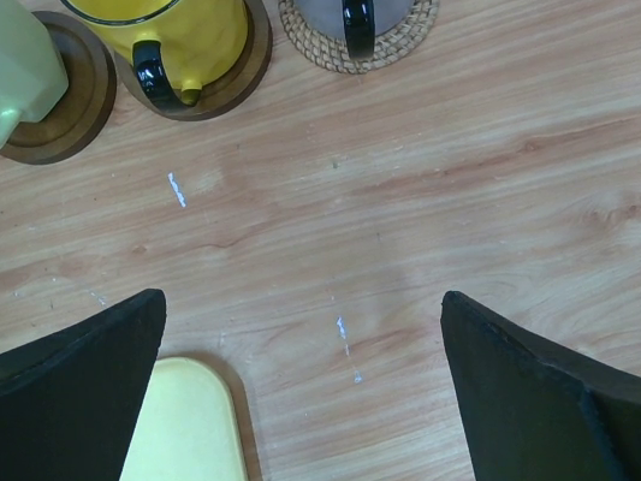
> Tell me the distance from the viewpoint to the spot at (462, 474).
10.7 inches
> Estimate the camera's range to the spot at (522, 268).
11.1 inches
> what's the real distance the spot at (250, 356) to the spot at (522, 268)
6.9 inches
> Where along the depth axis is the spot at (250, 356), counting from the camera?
11.6 inches
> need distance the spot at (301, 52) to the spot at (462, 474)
11.3 inches
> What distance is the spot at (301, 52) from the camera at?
12.5 inches
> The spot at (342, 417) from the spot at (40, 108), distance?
11.0 inches
